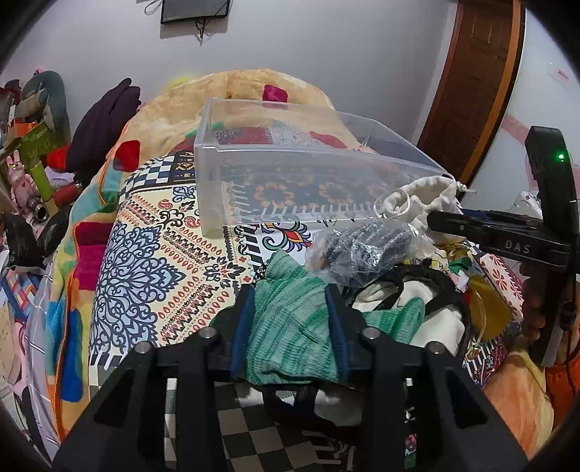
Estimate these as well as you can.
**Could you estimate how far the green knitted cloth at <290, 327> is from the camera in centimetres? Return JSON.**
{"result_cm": 10}

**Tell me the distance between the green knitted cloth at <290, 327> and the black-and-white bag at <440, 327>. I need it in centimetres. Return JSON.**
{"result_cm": 9}

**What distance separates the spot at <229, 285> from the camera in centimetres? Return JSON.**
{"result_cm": 15}

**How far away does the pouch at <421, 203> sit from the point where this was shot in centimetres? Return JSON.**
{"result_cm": 18}

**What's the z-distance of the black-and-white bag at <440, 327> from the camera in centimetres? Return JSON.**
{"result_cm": 10}

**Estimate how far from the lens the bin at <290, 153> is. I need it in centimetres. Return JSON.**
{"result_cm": 14}

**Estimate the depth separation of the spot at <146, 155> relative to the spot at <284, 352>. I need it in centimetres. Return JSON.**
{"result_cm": 35}

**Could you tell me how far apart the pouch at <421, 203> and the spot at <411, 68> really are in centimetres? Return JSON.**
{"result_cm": 208}

